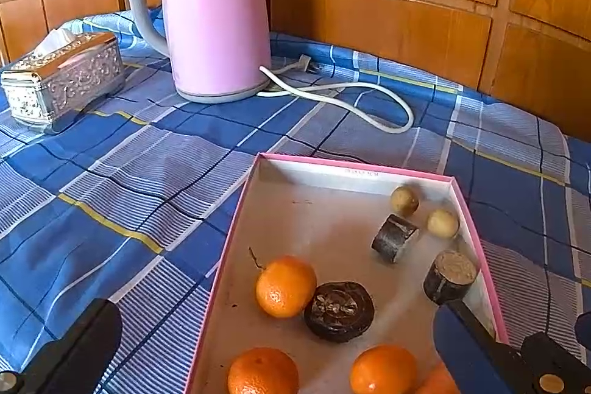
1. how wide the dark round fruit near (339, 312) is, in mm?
Approx. 45 millimetres.
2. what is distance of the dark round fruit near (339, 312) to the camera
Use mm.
Approx. 218 millimetres.
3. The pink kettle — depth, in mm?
Approx. 415 millimetres.
